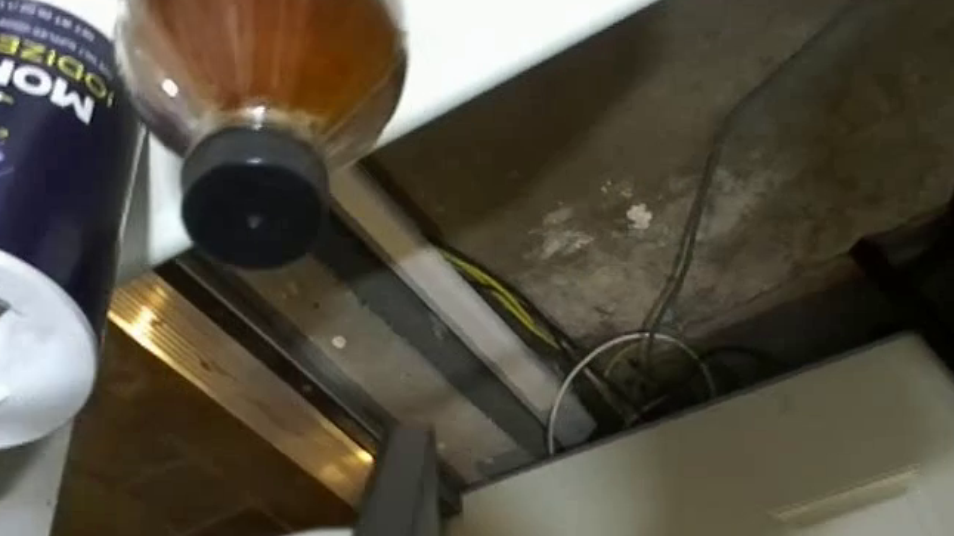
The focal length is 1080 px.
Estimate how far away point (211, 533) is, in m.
1.62
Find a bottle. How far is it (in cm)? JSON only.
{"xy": [260, 36], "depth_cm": 22.6}
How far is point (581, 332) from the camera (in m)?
1.65
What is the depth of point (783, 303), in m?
1.67
